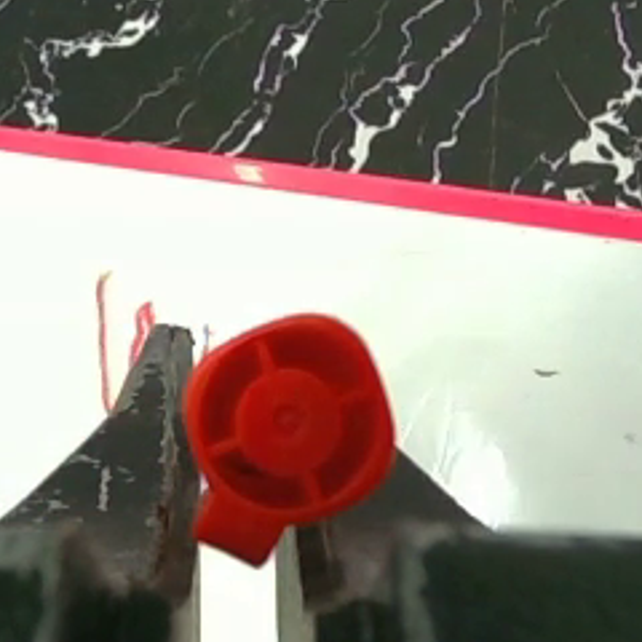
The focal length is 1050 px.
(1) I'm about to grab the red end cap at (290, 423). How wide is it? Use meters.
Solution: Best guess: 0.016 meters.
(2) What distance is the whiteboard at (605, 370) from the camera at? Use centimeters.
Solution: Maybe 21.1 centimeters.
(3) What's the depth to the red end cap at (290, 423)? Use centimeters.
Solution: 8.5 centimeters or so.
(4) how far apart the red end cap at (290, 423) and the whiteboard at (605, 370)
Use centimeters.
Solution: ~14.3 centimeters
